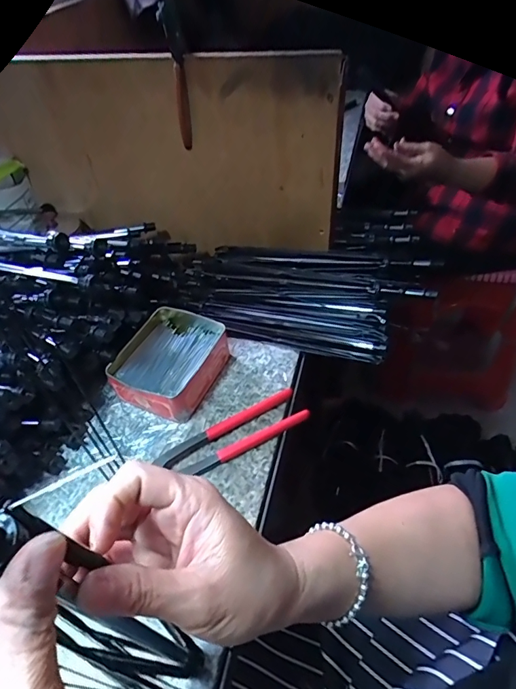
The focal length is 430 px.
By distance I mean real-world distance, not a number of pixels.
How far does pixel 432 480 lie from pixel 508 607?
0.864m

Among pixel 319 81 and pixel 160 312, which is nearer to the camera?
pixel 319 81

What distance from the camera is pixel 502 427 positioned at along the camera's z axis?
1360 mm

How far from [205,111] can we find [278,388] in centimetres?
36.5

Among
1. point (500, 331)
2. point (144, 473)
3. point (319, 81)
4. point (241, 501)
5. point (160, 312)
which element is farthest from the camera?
point (500, 331)

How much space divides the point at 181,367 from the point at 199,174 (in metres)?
0.292

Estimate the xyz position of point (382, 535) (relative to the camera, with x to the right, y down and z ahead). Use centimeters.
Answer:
(8.0, 12.3, 28.1)

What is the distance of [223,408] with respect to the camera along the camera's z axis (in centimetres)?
49.4

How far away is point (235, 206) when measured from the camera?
2.112ft

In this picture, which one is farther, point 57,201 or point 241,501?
point 57,201

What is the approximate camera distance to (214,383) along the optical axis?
0.516 metres

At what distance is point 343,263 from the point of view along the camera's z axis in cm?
59.4

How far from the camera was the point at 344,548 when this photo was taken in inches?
10.42

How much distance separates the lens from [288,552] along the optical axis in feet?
0.819

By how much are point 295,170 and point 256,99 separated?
0.097 metres

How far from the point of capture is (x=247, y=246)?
2.185ft

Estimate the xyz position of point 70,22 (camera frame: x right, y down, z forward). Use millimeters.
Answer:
(-395, -677, 906)

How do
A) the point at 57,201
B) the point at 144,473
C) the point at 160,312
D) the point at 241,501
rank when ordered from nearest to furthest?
the point at 144,473 < the point at 241,501 < the point at 160,312 < the point at 57,201

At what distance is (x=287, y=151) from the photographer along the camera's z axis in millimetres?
558

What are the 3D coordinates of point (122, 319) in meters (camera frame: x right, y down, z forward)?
(-0.149, -0.027, 0.475)

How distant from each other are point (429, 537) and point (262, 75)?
0.489 metres

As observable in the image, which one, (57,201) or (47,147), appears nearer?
(47,147)

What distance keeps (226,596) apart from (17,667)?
94mm
